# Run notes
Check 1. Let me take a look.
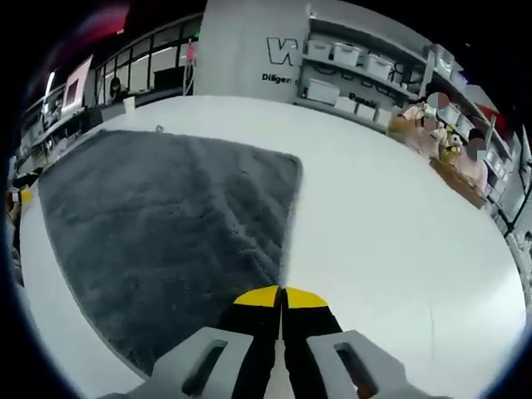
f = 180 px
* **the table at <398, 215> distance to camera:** 22.3 cm
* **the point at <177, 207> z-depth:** 16.6 cm
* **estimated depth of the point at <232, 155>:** 26.1 cm
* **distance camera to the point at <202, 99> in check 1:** 77.1 cm
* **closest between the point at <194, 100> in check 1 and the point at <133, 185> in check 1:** the point at <133, 185> in check 1
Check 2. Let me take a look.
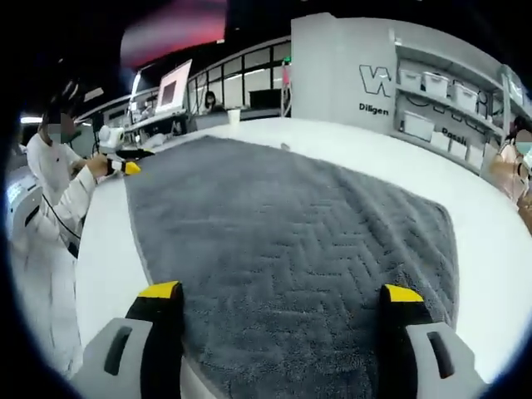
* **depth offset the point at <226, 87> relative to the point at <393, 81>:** 301.3 cm
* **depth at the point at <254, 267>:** 12.9 cm
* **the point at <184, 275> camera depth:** 11.9 cm
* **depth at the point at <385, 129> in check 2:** 197.8 cm
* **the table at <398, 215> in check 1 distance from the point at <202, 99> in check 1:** 100.2 cm
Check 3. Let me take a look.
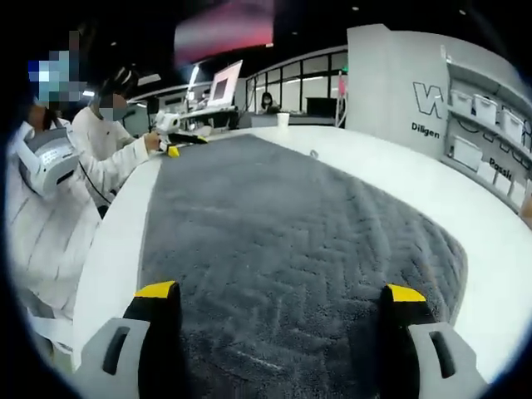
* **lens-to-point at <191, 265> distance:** 12.5 cm
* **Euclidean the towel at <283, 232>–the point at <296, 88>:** 511.4 cm
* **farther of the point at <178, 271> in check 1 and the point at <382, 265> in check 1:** the point at <382, 265> in check 1
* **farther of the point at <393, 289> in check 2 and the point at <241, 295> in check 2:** the point at <241, 295> in check 2
